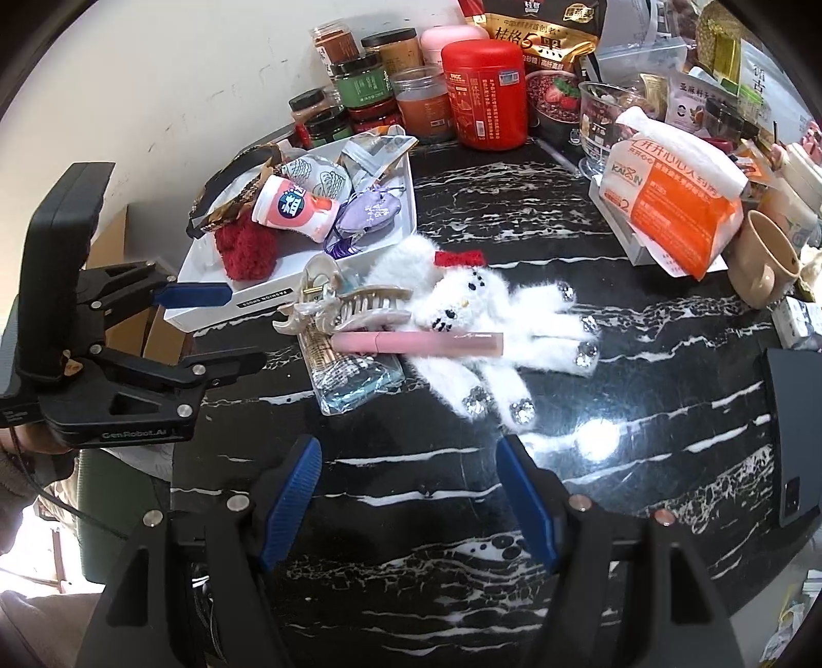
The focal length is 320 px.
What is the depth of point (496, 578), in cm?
16.3
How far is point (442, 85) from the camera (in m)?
0.30
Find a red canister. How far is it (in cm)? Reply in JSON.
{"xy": [489, 103], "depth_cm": 27.7}
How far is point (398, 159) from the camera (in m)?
0.32
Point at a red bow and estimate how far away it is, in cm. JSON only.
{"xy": [472, 258], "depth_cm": 22.3}
